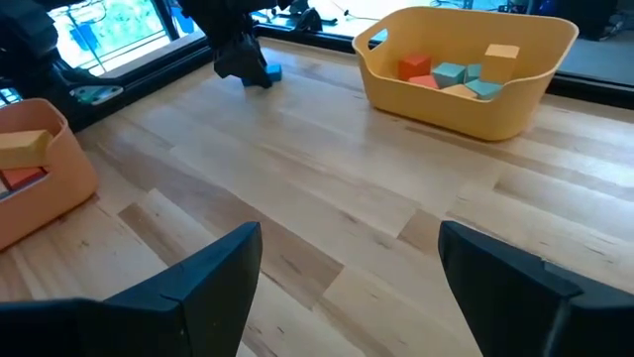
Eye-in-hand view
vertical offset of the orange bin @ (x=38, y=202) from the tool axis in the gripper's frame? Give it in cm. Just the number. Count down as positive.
7.4
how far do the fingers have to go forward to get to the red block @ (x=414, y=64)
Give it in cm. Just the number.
33.9
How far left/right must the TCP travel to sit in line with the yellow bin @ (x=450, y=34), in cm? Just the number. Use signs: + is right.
14.8
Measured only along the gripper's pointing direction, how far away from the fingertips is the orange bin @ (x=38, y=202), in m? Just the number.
0.185
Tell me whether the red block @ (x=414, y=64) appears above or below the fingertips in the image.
above
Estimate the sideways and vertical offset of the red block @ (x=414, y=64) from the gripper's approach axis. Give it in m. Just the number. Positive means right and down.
(0.104, -0.047)
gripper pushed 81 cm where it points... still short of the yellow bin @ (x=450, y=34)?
no
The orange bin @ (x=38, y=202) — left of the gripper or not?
yes
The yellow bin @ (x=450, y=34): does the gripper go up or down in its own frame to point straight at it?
up
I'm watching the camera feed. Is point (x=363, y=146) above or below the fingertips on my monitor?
above
